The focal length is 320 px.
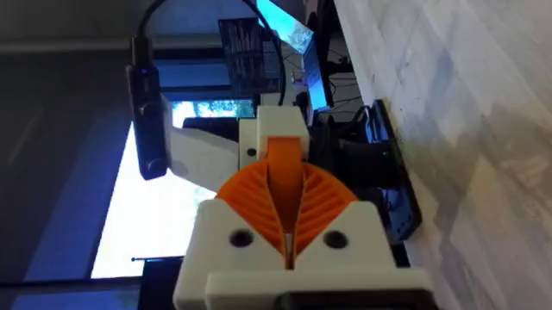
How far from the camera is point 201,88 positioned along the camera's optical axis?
324.8 centimetres

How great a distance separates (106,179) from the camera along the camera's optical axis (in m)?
2.37

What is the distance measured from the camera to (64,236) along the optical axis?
6.883ft

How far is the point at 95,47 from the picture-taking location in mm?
3084

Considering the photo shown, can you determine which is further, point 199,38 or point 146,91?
point 199,38

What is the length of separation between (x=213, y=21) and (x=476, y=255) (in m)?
3.21

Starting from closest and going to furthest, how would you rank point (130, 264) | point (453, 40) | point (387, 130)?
point (453, 40) < point (387, 130) < point (130, 264)

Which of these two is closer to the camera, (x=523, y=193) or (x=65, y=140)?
(x=523, y=193)

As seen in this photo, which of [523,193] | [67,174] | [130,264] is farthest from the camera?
[67,174]

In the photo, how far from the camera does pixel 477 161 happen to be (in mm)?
263

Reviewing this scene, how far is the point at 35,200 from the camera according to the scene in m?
2.23

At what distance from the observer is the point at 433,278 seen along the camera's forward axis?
34.0 centimetres

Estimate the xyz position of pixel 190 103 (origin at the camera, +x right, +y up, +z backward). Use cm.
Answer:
(-92.4, 45.1, -321.6)

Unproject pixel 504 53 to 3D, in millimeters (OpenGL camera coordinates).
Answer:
(162, 68, -228)

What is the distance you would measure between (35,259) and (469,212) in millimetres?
2527

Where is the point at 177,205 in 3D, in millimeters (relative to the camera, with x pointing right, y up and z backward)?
(-775, -430, -2362)

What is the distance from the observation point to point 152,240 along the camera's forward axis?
219.2cm

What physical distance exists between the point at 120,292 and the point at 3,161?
1460 millimetres

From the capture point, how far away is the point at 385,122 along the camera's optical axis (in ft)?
1.47

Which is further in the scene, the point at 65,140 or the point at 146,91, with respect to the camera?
the point at 65,140

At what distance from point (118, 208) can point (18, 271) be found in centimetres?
65.0

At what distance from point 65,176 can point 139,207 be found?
0.61 meters

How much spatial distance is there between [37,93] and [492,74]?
348.0 centimetres
